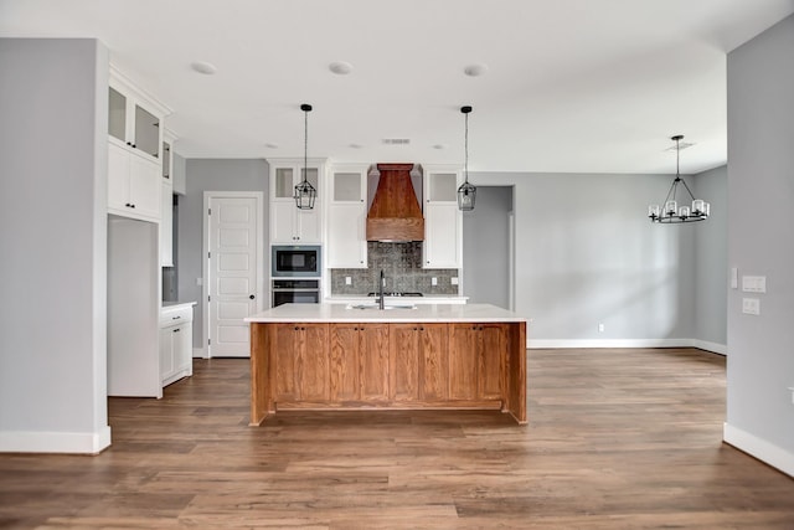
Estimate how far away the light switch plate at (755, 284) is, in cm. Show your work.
Edges: (741, 284), (766, 284)
Physical size: about 16.0 cm
Apparent size = 766 - 741 = 25 px
Focal length: about 430 px
Distance = focal length * physical size / apparent size = 430 * 16.0 / 25 = 275.2 cm
